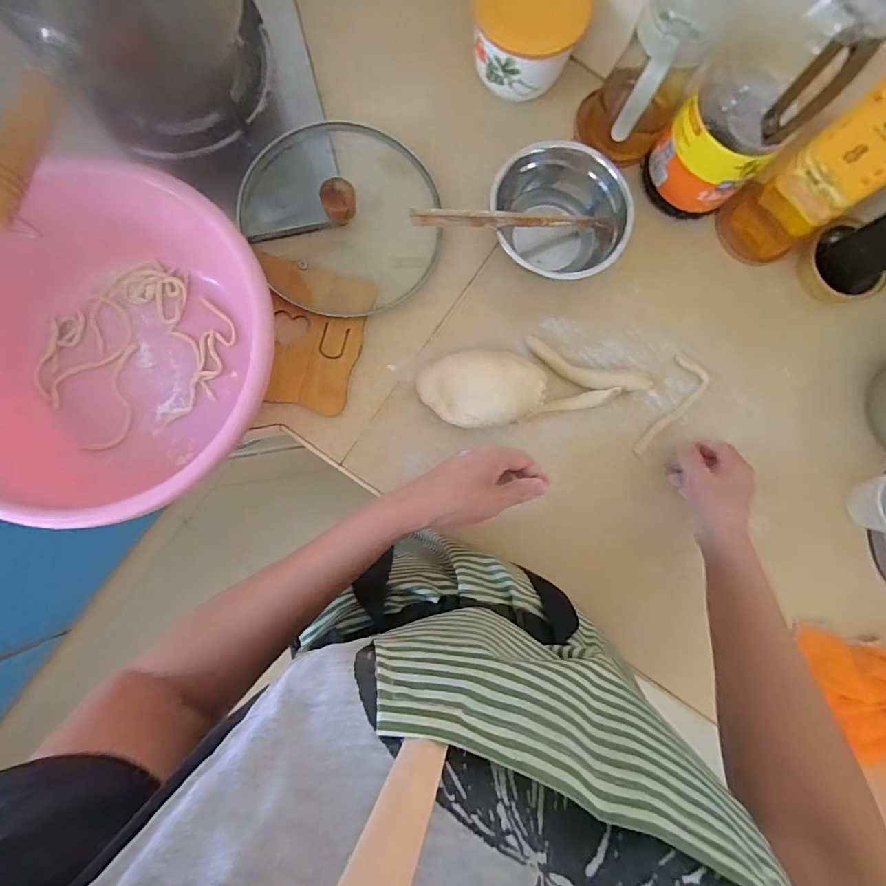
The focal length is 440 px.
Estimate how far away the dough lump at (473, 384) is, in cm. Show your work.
Endpoints: (416, 388), (547, 388)
Actual size ≈ 14.3 cm
Apparent size = 547 − 416 = 131 px
Distance from the camera = focal length × actual size / apparent size = 440 × 14.3 / 131 = 48.0 cm
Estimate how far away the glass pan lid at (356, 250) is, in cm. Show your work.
Endpoints: (236, 205), (440, 205)
Actual size ≈ 22.0 cm
Apparent size = 440 − 236 = 204 px
Distance from the camera = focal length × actual size / apparent size = 440 × 22.0 / 204 = 47.5 cm
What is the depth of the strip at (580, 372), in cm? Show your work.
Endpoints: (527, 345), (653, 387)
Actual size ≈ 15.4 cm
Apparent size = √((653 − 527)² + (387 − 345)²) = 133 px
Distance from the camera = focal length × actual size / apparent size = 440 × 15.4 / 133 = 50.9 cm
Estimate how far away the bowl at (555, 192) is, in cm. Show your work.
Endpoints: (489, 206), (634, 206)
Actual size ≈ 16.1 cm
Apparent size = 634 − 489 = 145 px
Distance from the camera = focal length × actual size / apparent size = 440 × 16.1 / 145 = 48.9 cm
